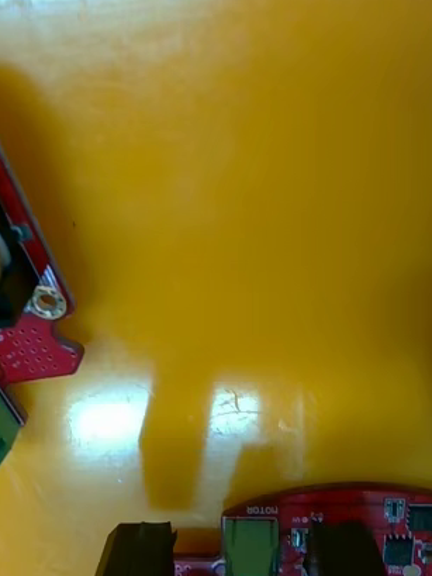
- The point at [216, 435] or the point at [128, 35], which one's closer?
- the point at [128, 35]
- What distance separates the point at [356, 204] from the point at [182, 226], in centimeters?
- 2.6 cm
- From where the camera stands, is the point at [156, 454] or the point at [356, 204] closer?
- the point at [356, 204]
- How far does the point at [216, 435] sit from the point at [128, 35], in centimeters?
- 6.8 cm
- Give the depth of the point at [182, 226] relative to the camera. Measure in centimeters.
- 8.4 cm
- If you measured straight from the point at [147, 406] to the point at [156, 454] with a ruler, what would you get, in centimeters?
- 1.1 cm
